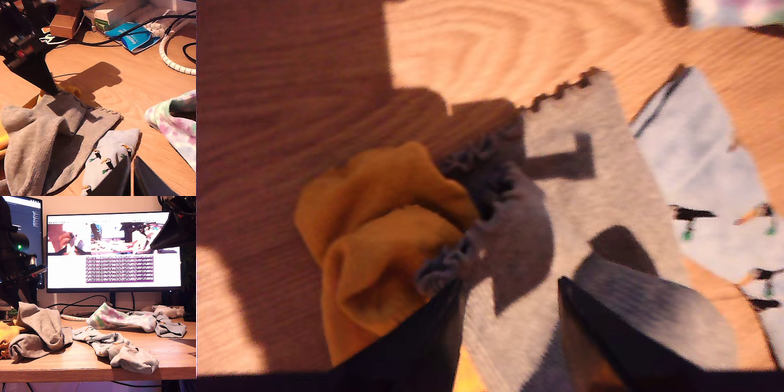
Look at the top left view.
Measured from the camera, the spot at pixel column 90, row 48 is 63.9 cm away.
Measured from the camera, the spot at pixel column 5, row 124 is 35.7 cm away.
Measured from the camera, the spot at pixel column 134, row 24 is 61.9 cm away.
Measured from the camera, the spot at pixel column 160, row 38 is 59.5 cm away.
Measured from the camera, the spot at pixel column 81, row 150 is 38.5 cm away.
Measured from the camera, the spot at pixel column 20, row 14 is 36.8 cm away.
